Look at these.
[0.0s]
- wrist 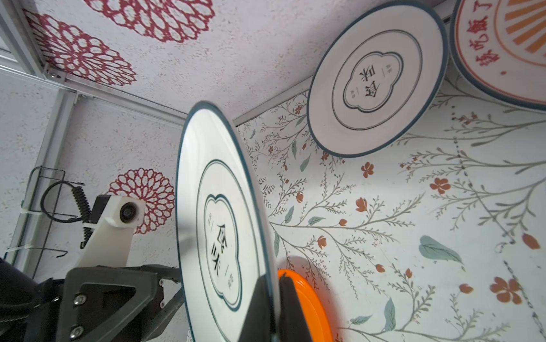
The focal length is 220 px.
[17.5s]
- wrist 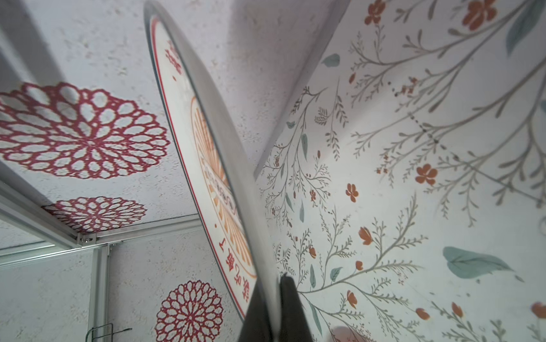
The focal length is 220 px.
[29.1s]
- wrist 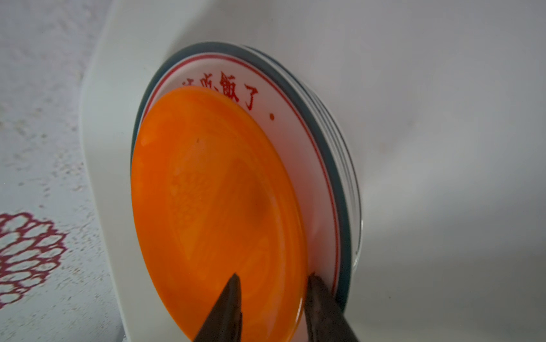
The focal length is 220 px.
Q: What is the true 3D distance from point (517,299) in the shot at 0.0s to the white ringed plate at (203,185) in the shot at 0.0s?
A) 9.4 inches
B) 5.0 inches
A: A
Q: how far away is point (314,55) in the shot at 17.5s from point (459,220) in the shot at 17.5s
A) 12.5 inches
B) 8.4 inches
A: B
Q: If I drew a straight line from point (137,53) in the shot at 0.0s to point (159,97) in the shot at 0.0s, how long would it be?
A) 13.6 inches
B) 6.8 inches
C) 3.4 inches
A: B
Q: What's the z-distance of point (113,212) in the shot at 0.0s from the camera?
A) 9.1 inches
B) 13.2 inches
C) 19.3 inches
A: A
